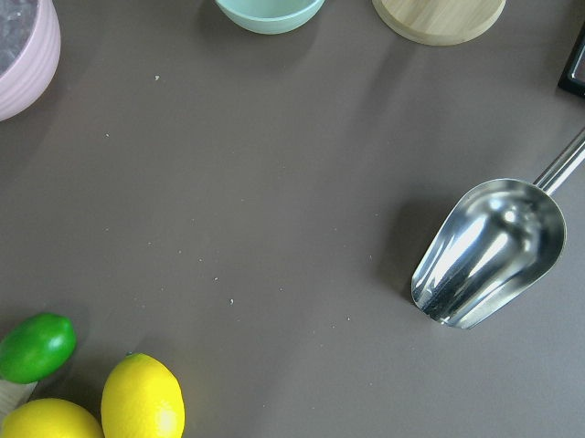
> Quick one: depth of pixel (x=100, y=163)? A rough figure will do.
about 0.44 metres
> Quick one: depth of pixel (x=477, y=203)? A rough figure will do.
about 0.39 metres
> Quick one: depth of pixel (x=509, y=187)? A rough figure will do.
about 0.38 metres
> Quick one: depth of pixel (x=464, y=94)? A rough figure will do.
about 0.45 metres
